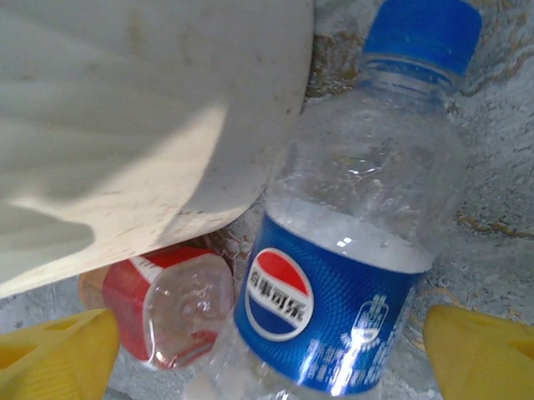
(1) Move the end effector until it points at the blue-labelled bottle at 342,292 — how far in each direction, sideways and vertical?
Solution: The offset is 0.7 inches right and 0.5 inches up.
